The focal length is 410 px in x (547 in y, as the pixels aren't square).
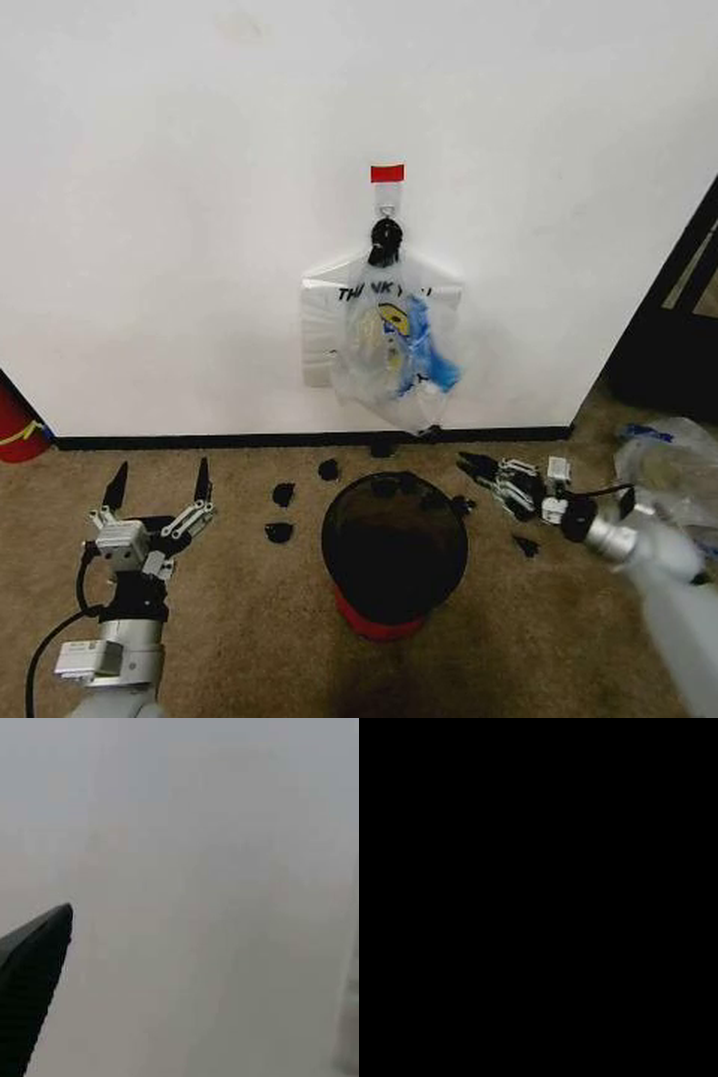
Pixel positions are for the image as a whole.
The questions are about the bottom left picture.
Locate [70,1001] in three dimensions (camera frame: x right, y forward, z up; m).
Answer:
(-0.130, 0.497, -0.094)

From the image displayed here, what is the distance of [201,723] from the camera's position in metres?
0.432

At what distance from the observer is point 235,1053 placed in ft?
1.601

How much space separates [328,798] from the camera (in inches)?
17.02

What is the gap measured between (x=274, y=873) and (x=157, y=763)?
156mm

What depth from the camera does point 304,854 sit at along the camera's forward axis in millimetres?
444

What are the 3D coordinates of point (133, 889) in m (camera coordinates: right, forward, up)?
(-0.051, 0.468, 0.007)

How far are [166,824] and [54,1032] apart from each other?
0.237m

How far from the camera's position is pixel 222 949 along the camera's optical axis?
1.539 ft

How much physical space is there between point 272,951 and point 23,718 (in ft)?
1.097

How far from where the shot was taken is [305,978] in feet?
1.527

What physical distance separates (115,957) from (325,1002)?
0.253 m

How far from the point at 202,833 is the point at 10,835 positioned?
216 mm

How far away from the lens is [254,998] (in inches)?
18.71

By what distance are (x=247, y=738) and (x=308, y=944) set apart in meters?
0.186

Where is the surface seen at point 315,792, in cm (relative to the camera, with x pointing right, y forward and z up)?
(14.8, 43.3, 8.5)

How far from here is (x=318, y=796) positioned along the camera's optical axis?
0.433 m

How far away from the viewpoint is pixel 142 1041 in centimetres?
49.7
